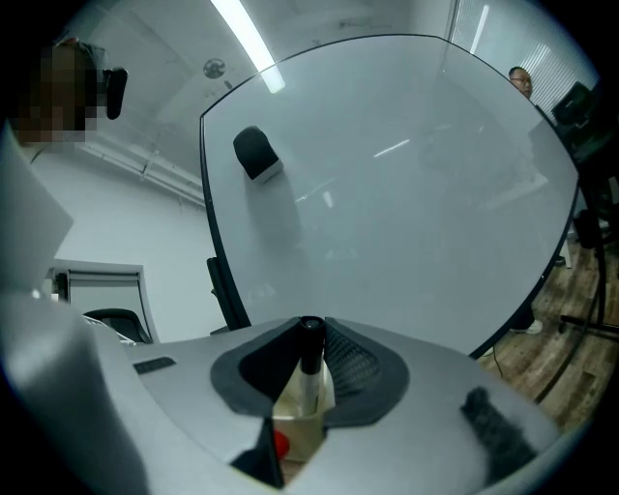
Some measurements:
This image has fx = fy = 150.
Which object, point (381,277) or point (295,122), has more distance to the camera? -> point (295,122)
What distance separates point (238,250) from the camera? -> 21.6 centimeters, roughly.
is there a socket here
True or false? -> false
